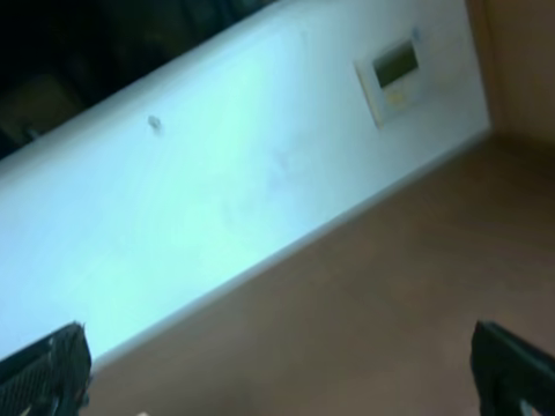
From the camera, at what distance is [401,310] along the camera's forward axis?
51.8cm

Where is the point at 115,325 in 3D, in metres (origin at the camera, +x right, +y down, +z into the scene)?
(-0.313, 0.226, 0.712)

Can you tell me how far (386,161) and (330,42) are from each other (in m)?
0.256

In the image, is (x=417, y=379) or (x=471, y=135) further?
(x=471, y=135)

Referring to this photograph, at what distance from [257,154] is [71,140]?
0.986 feet

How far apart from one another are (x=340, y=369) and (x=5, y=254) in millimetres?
559

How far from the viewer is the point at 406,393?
0.425 m

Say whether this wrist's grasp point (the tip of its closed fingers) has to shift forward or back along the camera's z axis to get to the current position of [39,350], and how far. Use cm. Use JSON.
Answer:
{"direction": "back", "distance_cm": 2.0}

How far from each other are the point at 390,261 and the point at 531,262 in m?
0.187

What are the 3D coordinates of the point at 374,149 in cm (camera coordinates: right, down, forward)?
(18.7, -11.3, 73.2)

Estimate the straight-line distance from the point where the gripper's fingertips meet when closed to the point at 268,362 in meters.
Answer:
0.488

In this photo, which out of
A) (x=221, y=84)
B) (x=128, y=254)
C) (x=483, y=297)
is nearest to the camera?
(x=483, y=297)

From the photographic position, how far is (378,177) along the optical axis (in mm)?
760

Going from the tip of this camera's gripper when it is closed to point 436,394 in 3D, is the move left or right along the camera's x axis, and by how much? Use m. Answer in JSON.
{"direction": "right", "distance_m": 0.175}

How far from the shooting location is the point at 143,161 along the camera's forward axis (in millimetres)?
616

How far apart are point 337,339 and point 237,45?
46.9 cm

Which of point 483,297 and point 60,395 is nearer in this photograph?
point 60,395

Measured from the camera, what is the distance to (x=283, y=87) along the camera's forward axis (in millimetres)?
637

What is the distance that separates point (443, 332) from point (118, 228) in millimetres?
526

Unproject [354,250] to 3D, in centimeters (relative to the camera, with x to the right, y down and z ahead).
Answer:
(13.4, 7.4, 66.0)

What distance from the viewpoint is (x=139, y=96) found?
0.585 meters

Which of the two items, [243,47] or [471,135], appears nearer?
[243,47]

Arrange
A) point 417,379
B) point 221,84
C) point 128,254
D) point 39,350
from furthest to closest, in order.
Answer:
point 128,254 > point 221,84 > point 417,379 > point 39,350

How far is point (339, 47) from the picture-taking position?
64.0cm

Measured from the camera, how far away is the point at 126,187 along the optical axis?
2.041 ft

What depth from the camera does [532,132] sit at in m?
0.698

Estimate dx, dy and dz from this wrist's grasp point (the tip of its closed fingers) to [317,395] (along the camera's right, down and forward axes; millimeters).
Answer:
(52, 201, 376)
